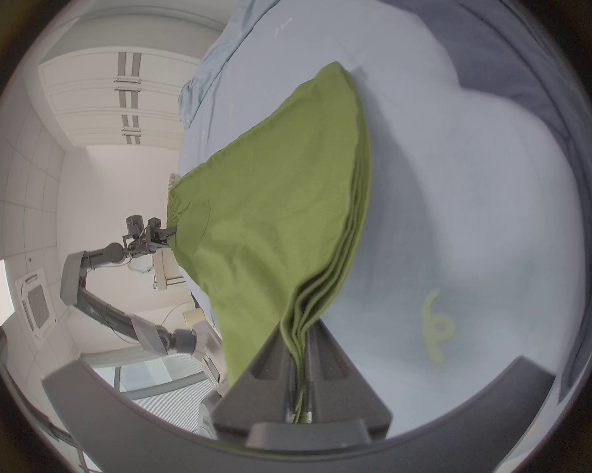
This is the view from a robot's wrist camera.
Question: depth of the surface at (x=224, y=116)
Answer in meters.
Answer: 0.297 meters

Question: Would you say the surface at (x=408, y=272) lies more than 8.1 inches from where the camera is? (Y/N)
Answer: N

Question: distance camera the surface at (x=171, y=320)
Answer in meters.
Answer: 2.570 meters

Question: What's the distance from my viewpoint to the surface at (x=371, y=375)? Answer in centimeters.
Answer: 10.2 centimeters

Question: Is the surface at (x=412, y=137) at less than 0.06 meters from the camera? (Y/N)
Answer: N

